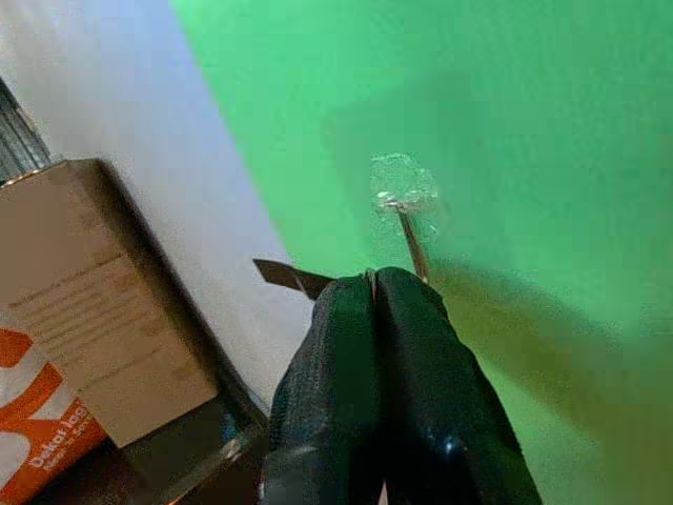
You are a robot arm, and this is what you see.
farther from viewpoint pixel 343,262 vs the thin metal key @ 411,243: Pixel 343,262
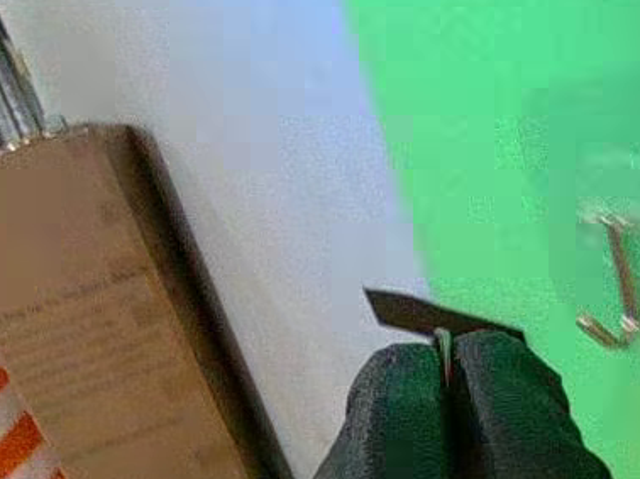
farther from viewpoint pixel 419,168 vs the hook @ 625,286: Pixel 419,168
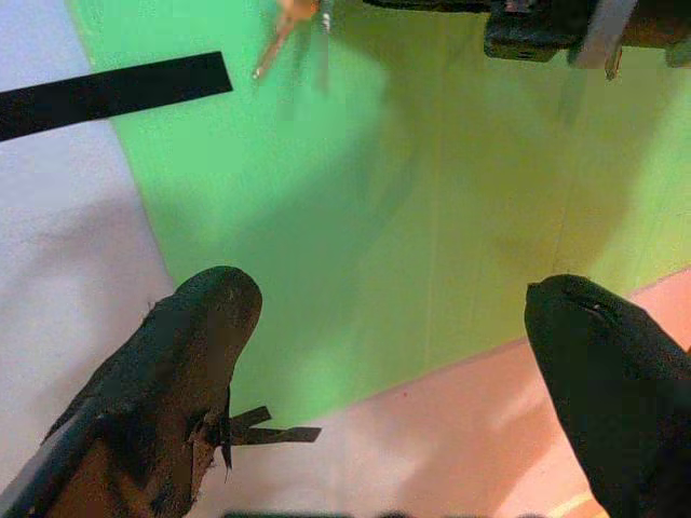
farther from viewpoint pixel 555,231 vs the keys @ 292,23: Pixel 555,231
